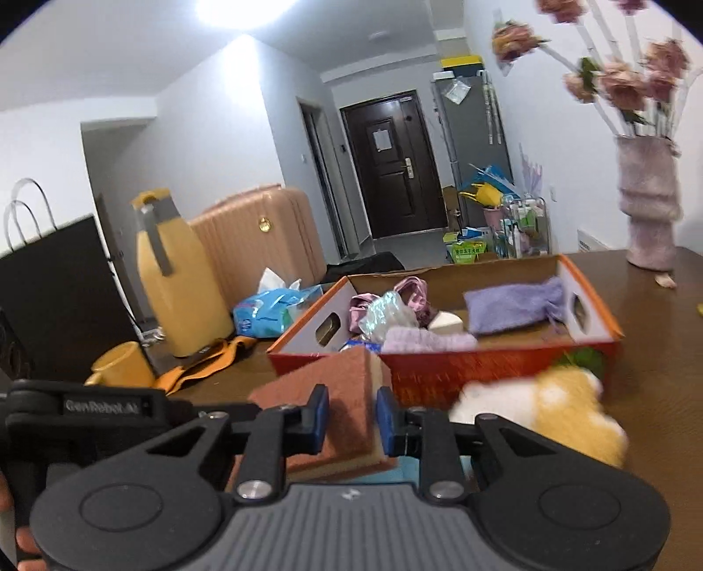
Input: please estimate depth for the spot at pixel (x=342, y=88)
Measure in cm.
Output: 395
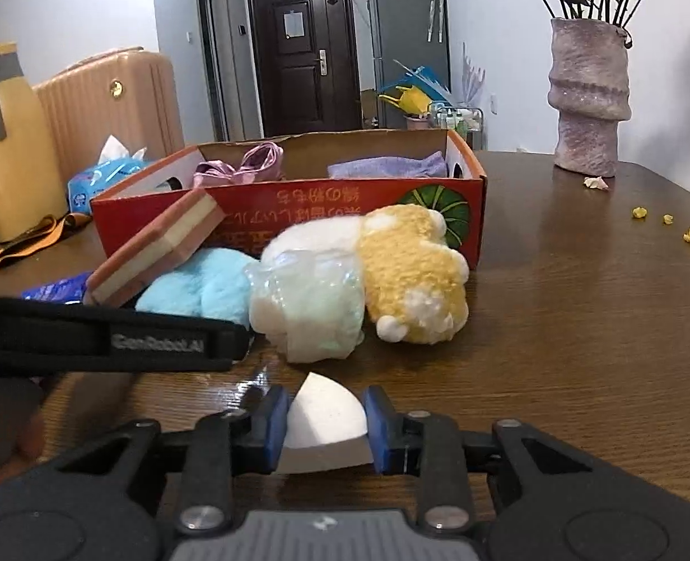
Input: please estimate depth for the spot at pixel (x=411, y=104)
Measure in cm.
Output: 251
